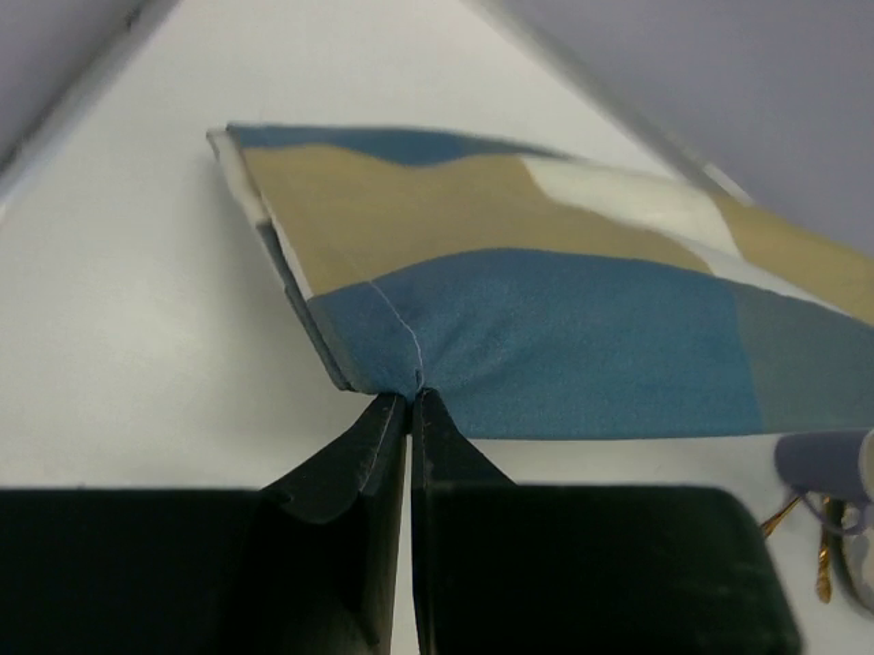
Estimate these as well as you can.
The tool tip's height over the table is 0.295 m.
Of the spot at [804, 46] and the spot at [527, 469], the spot at [804, 46] is higher.
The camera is 0.436 m above the table.
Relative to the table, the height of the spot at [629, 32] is 0.062 m.
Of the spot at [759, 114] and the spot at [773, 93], the spot at [773, 93] is higher.
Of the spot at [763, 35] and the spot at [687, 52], the spot at [687, 52] is lower.
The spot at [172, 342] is 0.000 m above the table.
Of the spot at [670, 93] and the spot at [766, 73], the spot at [670, 93] is lower.
